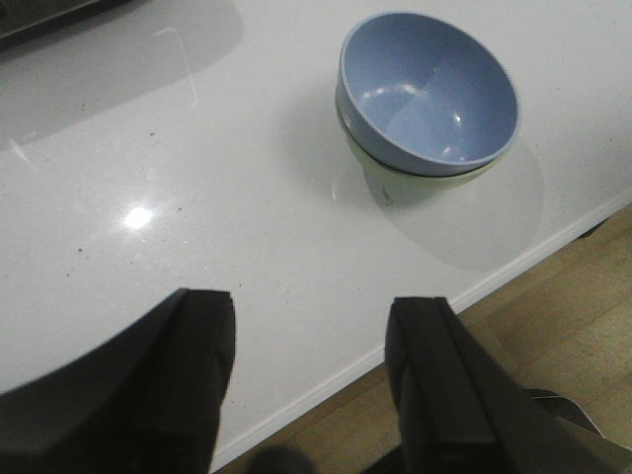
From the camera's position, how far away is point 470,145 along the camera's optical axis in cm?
37.3

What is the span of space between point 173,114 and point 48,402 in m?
0.372

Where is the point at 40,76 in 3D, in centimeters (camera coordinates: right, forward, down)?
(-24.5, 43.4, -12.3)

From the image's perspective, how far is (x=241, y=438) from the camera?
310 mm

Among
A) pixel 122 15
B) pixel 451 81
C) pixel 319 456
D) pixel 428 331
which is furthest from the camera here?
pixel 319 456

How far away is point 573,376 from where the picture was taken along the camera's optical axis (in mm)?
1088

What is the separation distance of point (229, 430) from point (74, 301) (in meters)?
0.144

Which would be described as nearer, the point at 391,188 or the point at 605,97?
the point at 391,188

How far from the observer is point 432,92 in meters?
0.395

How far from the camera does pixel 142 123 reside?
411 mm

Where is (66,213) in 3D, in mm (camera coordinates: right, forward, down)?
(-193, 376, -1)

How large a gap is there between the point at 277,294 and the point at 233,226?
0.212 ft

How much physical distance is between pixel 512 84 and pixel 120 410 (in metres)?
0.350

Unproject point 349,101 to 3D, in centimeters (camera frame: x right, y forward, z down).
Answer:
(2.1, 32.0, -7.5)

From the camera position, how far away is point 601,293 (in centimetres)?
116.8

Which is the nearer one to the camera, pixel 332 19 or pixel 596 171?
pixel 596 171

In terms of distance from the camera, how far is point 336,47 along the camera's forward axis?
447 mm

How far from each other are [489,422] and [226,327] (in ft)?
0.180

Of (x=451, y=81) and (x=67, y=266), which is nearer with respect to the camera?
(x=67, y=266)

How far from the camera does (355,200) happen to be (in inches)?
14.96

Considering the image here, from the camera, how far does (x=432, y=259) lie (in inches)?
14.14

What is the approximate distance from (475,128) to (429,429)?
0.330m

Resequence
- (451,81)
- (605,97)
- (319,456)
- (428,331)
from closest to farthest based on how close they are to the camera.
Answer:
(428,331) < (451,81) < (605,97) < (319,456)
